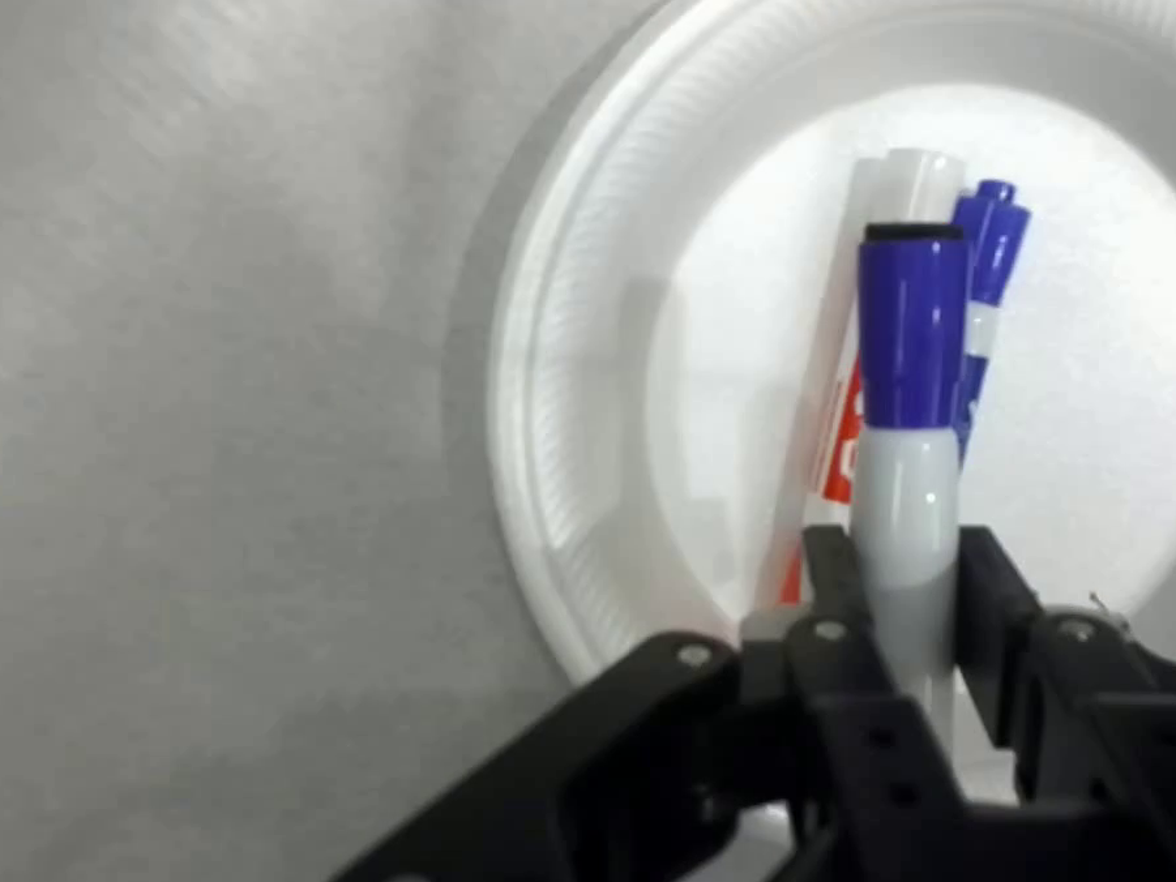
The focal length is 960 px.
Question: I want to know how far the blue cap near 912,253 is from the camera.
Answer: ~14.4 cm.

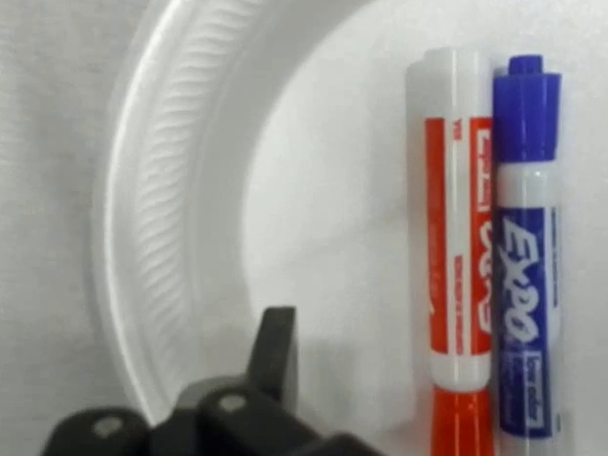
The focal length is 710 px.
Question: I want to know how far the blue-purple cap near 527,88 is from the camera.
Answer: ~18.6 cm.

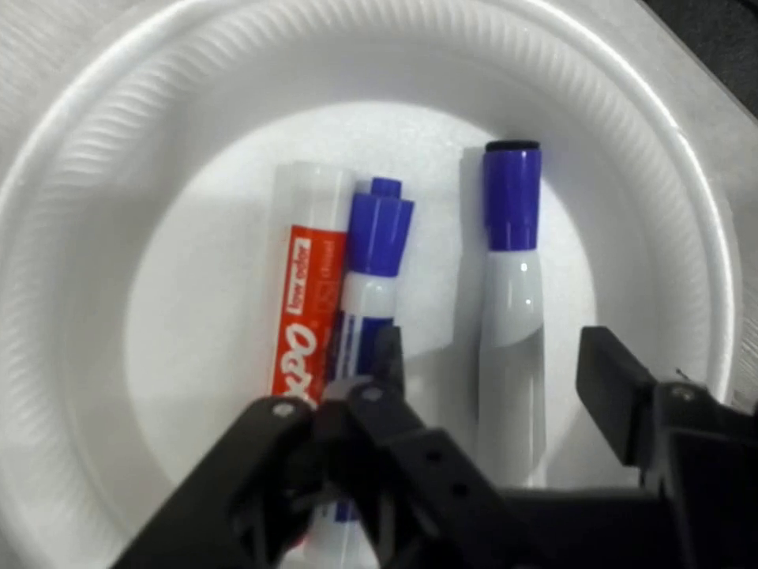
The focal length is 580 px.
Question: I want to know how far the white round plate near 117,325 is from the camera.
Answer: ~16.8 cm.

